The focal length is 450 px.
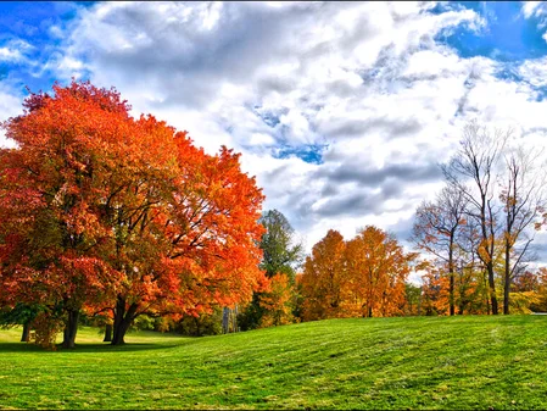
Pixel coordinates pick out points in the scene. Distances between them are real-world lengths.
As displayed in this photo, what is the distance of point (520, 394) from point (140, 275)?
16052 mm

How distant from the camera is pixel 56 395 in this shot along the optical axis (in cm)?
879

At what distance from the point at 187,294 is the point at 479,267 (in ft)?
69.6

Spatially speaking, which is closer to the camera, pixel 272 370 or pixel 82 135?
pixel 272 370

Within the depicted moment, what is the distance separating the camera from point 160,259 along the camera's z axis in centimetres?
1988

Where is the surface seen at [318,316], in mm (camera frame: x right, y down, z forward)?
(4398, 10836, 43595)

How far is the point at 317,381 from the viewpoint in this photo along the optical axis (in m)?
9.33

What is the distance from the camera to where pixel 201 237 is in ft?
74.0

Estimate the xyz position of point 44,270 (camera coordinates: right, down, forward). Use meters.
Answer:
(-9.31, 2.63, 18.20)

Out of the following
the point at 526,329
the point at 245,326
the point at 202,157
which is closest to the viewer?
the point at 526,329

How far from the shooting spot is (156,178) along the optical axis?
20255 millimetres

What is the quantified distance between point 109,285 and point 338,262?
89.9ft

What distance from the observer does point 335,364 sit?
1069 centimetres

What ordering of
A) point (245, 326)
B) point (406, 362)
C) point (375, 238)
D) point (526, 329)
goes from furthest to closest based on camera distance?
point (245, 326)
point (375, 238)
point (526, 329)
point (406, 362)

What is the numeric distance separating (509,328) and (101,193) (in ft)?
52.8

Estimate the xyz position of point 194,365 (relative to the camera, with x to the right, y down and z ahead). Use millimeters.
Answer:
(-2223, 4477, 12538)

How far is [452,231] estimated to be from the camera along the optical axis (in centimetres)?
3481

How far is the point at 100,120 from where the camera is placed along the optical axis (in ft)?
63.7

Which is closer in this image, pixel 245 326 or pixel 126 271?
pixel 126 271

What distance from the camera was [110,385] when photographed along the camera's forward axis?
9766 mm

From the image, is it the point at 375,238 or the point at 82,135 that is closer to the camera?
the point at 82,135

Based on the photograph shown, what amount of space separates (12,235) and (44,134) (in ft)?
14.6

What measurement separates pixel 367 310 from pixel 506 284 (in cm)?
1440
